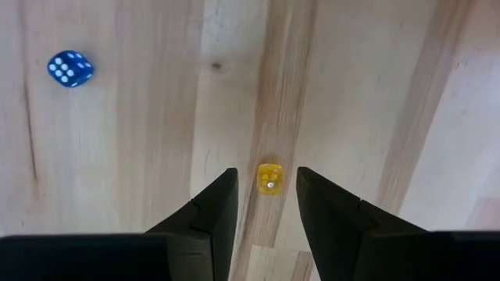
Prompt: Can I get the width of the tiny yellow die @ (269, 177) (mm)?
Response: Approximately 15 millimetres.

Prompt: Not the pixel distance, the real one: how far is the tiny yellow die @ (269, 177) from the tiny blue die @ (71, 67) (mm)?
Response: Approximately 116 millimetres.

Prompt: depth from camera for the tiny yellow die @ (269, 177)
Use mm.
Response: Approximately 148 millimetres.

Prompt: For this image, determine the depth of the tiny blue die @ (71, 67). Use mm.
Response: Approximately 124 millimetres.

